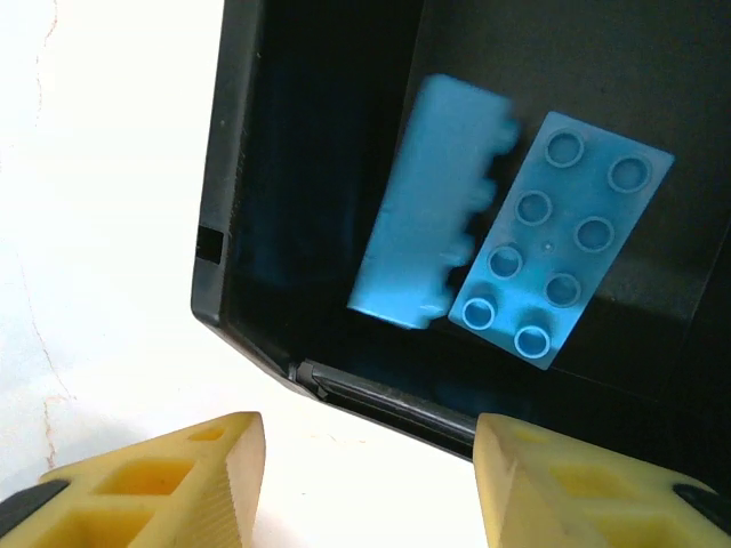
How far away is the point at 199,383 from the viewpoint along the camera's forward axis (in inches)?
8.23

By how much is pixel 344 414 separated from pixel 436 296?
0.264ft

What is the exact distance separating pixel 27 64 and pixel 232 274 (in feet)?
0.708

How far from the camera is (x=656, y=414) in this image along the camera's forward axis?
126mm

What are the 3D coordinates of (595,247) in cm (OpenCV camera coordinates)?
(5.8, -0.7, 11.2)

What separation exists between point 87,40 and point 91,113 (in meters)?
0.032

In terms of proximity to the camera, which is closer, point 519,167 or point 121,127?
point 519,167

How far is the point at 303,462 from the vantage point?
19.2 cm

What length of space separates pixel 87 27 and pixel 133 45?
30 mm

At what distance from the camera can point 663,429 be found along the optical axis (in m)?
0.119

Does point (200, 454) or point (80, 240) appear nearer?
point (200, 454)

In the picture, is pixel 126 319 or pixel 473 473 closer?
pixel 473 473

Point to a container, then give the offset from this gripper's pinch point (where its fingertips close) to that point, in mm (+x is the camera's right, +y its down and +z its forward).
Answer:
(232, 170), offset (-27, -54, -6)

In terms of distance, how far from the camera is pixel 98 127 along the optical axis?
209 millimetres

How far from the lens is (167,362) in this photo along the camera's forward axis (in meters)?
0.216

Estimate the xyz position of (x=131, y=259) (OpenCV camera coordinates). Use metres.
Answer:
(-0.111, -0.007, 0.214)

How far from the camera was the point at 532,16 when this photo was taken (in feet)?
0.421

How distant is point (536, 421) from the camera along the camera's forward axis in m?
0.114
